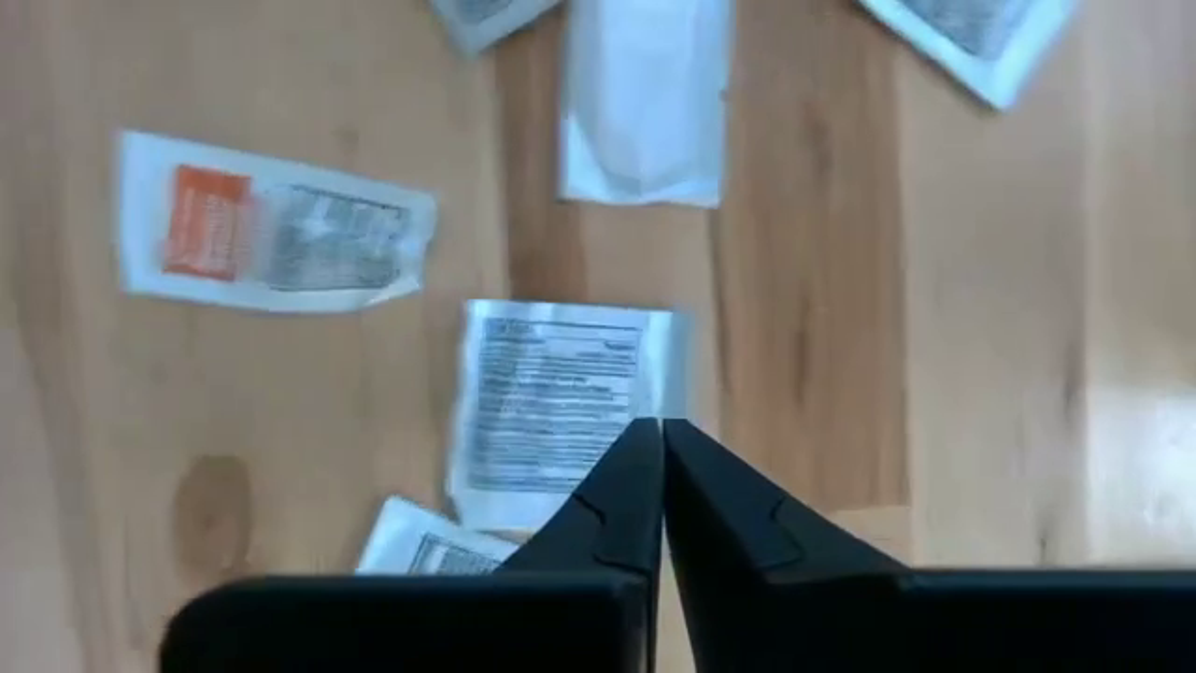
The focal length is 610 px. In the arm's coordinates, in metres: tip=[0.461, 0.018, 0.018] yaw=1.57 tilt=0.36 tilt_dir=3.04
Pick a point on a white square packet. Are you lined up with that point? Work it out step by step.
White square packet: pixel (559, 404)
Where the gripper would land: (653, 420)
Gap right in the image ≈ -0.021 m
Gap up in the image ≈ 0.003 m
Image right, in the arm's axes = (cos(yaw), sin(yaw)) = (cos(1.57), sin(1.57)) = (0.001, 1.000)
Image up, in the arm's axes = (-sin(yaw), cos(yaw)) = (-1.000, 0.001)
Move = gap right × image right + gap up × image up = -0.021 × (0.001, 1.000) + 0.003 × (-1.000, 0.001) = (-0.003, -0.021) m
Target = tip + move = (0.461, 0.018) + (-0.003, -0.021) = (0.458, -0.003) m
Distance to move = √((-0.003)² + (-0.021)²) = 0.021 m
Lined up (within 0.02 m)? 0.021 ≥ 0.02, so no
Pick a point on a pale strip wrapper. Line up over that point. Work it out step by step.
Pale strip wrapper: pixel (643, 94)
Where the gripper would land: (653, 420)
Gap right in the image ≈ -0.003 m
Gap up in the image ≈ 0.069 m
Image right, in the arm's axes = (cos(yaw), sin(yaw)) = (cos(1.57), sin(1.57)) = (0.001, 1.000)
Image up, in the arm's axes = (-sin(yaw), cos(yaw)) = (-1.000, 0.001)
Move = gap right × image right + gap up × image up = -0.003 × (0.001, 1.000) + 0.069 × (-1.000, 0.001) = (-0.069, -0.003) m
Target = tip + move = (0.461, 0.018) + (-0.069, -0.003) = (0.392, 0.015) m
Distance to move = √((-0.069)² + (-0.003)²) = 0.069 m
Already lined up (within 0.02 m)? 0.069 ≥ 0.02, so no
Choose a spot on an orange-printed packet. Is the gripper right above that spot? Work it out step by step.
Orange-printed packet: pixel (271, 221)
Where the gripper would land: (653, 420)
Gap right in the image ≈ -0.080 m
Gap up in the image ≈ 0.042 m
Image right, in the arm's axes = (cos(yaw), sin(yaw)) = (cos(1.57), sin(1.57)) = (0.001, 1.000)
Image up, in the arm's axes = (-sin(yaw), cos(yaw)) = (-1.000, 0.001)
Move = gap right × image right + gap up × image up = -0.080 × (0.001, 1.000) + 0.042 × (-1.000, 0.001) = (-0.042, -0.080) m
Target = tip + move = (0.461, 0.018) + (-0.042, -0.080) = (0.419, -0.062) m
Distance to move = √((-0.042)² + (-0.080)²) = 0.090 m
Lined up (within 0.02 m)? 0.090 ≥ 0.02, so no
